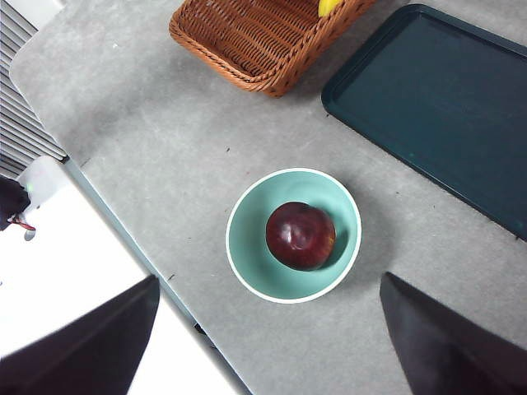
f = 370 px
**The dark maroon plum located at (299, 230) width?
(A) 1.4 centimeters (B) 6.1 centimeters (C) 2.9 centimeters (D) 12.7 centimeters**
(B) 6.1 centimeters

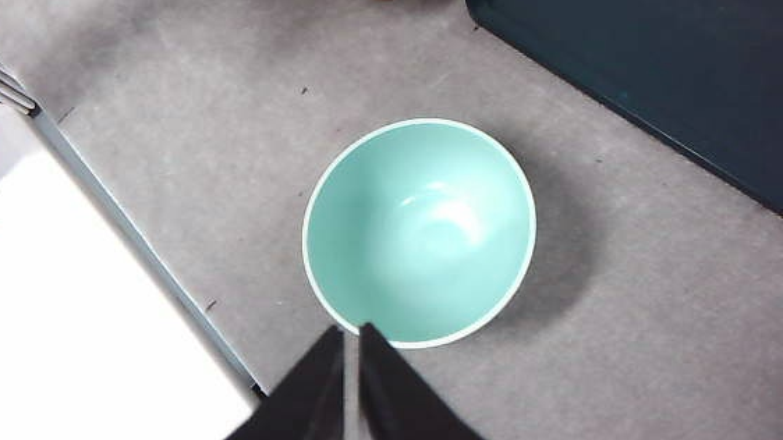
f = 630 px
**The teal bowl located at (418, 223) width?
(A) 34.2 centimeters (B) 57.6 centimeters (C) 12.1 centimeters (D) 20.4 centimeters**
(C) 12.1 centimeters

